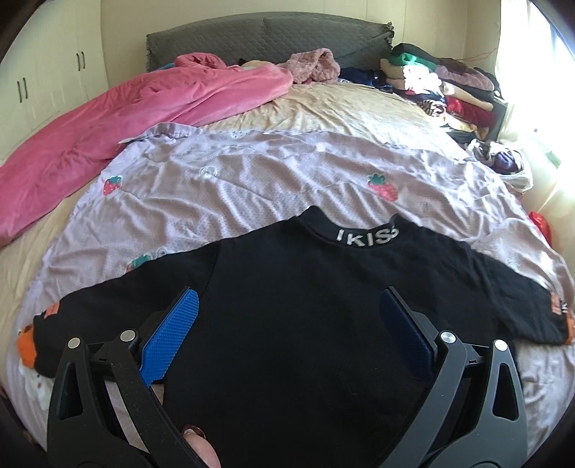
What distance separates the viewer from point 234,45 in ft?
4.310

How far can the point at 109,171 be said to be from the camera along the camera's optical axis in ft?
1.330

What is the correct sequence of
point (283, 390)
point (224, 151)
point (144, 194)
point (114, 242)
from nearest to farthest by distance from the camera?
point (283, 390)
point (114, 242)
point (144, 194)
point (224, 151)

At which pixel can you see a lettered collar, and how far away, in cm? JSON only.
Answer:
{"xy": [366, 238], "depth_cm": 27.4}

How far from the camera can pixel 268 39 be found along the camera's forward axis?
129.5 centimetres

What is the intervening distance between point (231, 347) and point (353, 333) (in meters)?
0.116

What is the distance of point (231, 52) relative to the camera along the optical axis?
4.436ft

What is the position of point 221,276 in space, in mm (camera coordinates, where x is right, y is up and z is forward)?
(-71, -51, 228)

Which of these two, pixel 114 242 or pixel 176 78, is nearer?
pixel 114 242

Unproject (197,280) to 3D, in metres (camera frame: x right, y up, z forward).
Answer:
(-0.098, -0.056, 0.224)

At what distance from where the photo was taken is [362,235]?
278mm

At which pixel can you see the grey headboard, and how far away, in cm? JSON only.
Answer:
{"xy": [265, 39], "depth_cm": 129.7}

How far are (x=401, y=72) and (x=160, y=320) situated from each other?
180.7 cm

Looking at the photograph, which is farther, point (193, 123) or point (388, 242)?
point (193, 123)

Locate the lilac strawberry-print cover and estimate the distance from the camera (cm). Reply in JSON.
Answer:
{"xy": [251, 179], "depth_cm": 35.4}

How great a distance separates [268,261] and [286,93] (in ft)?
3.128

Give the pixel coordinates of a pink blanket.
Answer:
(107,122)

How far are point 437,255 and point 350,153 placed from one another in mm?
286

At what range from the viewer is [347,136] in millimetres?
479

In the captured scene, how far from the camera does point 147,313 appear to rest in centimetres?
19.3

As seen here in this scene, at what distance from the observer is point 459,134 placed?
44.46 inches
